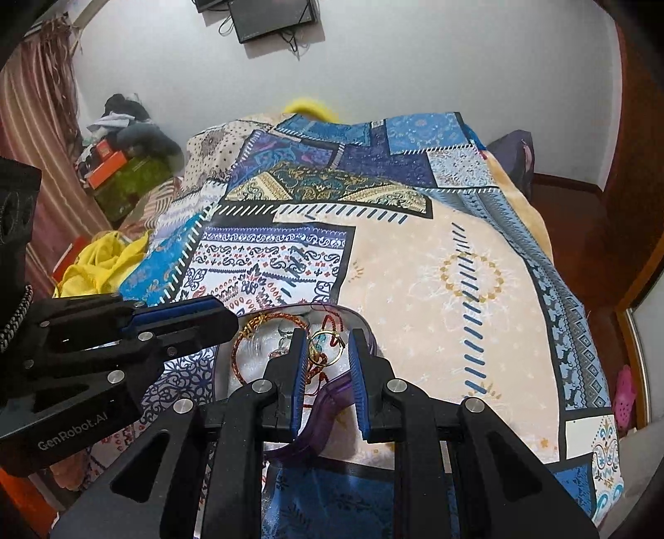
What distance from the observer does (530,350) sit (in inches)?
4.88

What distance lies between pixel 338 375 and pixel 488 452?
0.312ft

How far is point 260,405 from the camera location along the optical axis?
0.232 feet

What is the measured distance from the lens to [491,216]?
321 millimetres

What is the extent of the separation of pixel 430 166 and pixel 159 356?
1.770 feet

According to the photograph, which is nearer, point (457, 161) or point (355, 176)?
point (355, 176)

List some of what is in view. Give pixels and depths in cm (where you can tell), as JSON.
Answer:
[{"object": "jewelry tray", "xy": [316, 431], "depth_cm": 10.7}, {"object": "patchwork bedspread", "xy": [436, 270], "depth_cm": 19.2}, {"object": "red-and-gold braided bracelet", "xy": [247, 333]}, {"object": "gold ring", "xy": [326, 347]}]

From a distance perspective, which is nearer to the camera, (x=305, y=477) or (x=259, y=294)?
(x=305, y=477)

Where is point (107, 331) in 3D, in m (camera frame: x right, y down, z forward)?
(-0.114, 0.030, 0.097)

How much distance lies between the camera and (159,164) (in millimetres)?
1363

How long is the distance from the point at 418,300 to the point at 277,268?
0.403ft

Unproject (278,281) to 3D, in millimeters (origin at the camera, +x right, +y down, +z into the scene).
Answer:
(-40, 6, 224)

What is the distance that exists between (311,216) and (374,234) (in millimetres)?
65

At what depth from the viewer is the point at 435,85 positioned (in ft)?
3.031

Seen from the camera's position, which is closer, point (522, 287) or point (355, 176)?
point (522, 287)

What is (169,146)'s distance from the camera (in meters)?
1.322

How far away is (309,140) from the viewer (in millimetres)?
592

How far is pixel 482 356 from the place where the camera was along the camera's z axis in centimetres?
13.3
